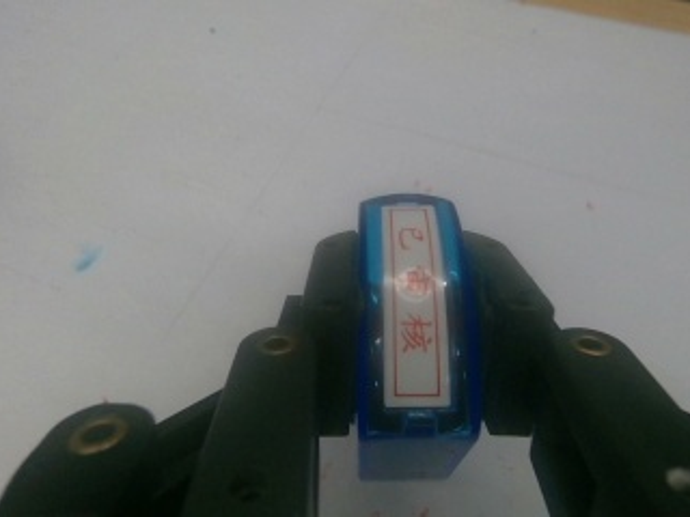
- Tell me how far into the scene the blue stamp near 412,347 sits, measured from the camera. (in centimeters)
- Around 8.4 cm.
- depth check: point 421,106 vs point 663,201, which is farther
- point 421,106
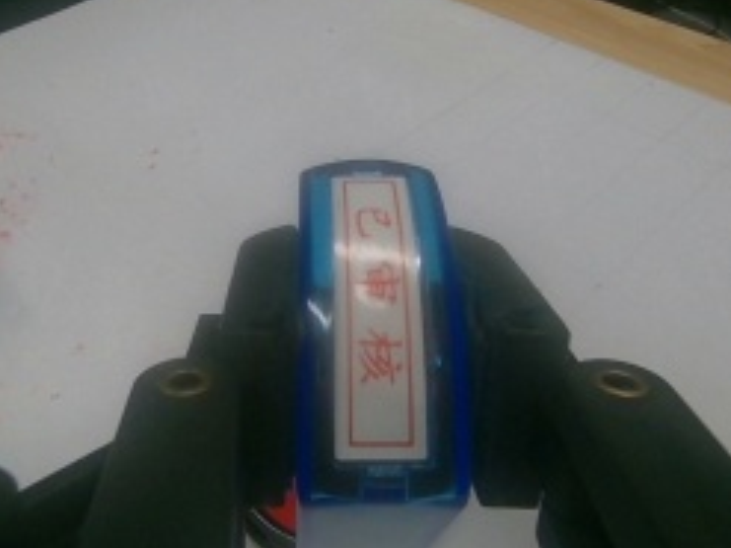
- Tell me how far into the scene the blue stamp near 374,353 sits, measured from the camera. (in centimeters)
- Around 8.5 cm.
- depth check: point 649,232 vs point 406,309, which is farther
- point 649,232
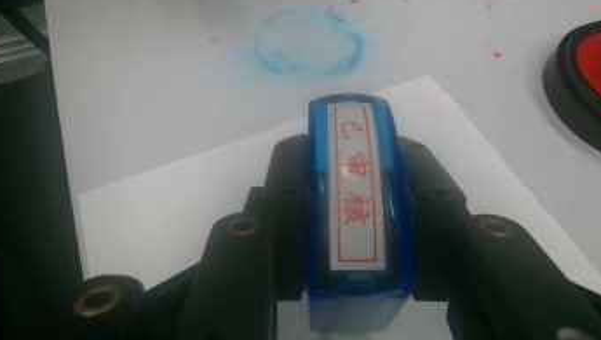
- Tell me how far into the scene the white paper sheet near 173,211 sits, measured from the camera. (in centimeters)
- Around 13.0 cm.
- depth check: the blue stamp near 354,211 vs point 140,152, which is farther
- point 140,152
